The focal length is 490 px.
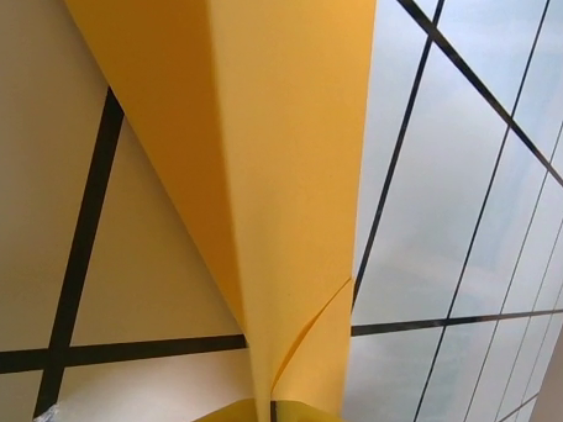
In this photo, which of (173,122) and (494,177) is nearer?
(173,122)

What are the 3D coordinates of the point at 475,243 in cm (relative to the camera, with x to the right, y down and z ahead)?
(9.6, 1.6, 24.4)

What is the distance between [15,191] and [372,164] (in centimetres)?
10.4

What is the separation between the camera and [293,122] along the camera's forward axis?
115mm

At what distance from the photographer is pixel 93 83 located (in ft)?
0.257

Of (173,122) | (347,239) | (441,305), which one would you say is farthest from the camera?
(441,305)

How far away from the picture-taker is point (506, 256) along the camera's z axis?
29.4cm

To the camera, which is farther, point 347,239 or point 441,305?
point 441,305

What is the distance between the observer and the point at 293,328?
0.444 feet

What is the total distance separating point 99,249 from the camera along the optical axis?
0.280 feet

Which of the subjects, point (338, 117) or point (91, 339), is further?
point (338, 117)

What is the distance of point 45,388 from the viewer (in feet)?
0.271

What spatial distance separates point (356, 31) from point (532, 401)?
536 millimetres

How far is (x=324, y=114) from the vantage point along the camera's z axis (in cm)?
12.4

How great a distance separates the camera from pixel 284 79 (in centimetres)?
10.8

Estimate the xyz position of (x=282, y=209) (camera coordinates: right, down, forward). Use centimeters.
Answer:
(0.0, 0.0, 11.9)

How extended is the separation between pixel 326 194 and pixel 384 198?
34 millimetres

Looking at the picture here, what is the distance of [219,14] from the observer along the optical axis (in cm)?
9.1

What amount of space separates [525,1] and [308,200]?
153 mm

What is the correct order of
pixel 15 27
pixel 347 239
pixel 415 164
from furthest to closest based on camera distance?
pixel 415 164
pixel 347 239
pixel 15 27

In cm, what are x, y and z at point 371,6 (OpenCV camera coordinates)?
(2.3, -5.2, 13.0)
